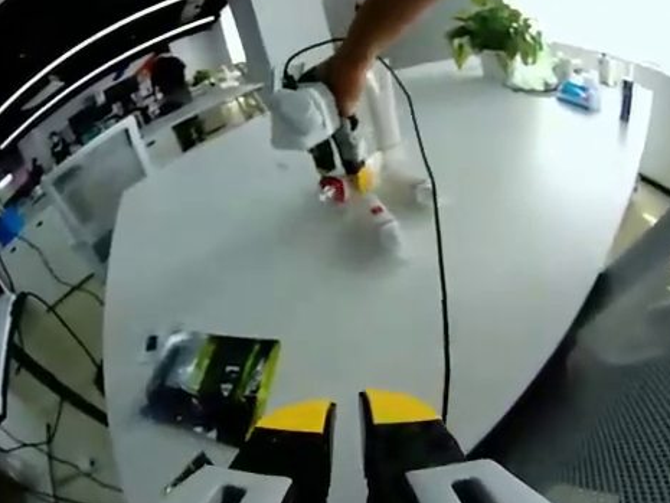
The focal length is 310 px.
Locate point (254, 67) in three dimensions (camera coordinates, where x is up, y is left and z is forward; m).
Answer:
(1.861, 0.835, 2.621)

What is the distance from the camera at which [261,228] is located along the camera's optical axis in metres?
0.455

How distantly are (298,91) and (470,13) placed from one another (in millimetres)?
1018

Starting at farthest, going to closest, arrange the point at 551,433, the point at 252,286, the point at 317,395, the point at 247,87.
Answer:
the point at 247,87
the point at 252,286
the point at 317,395
the point at 551,433

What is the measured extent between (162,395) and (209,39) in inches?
240.01

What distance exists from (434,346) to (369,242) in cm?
16.1

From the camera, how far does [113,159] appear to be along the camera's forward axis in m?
0.871

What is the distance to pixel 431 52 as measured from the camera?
7.647 ft

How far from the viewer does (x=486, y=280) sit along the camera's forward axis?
28.5 centimetres

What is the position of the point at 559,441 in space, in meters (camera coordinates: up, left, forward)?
(-0.144, -0.167, 0.149)

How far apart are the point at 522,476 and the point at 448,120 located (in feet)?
2.262

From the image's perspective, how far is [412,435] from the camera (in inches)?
2.99

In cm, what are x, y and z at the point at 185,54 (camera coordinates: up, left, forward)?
(354.4, 274.6, 419.1)

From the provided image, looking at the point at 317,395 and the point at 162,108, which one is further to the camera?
the point at 162,108

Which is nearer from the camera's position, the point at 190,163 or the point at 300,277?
the point at 300,277

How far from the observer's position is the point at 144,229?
0.585m

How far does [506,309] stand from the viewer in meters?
0.254

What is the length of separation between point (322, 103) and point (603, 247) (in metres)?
0.375

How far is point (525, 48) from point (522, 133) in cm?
57.2

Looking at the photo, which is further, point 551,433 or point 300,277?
point 300,277

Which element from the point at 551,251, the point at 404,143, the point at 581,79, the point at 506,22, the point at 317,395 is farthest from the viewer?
the point at 581,79

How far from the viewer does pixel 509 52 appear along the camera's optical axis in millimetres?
754

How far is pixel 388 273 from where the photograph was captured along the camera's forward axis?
0.327 metres
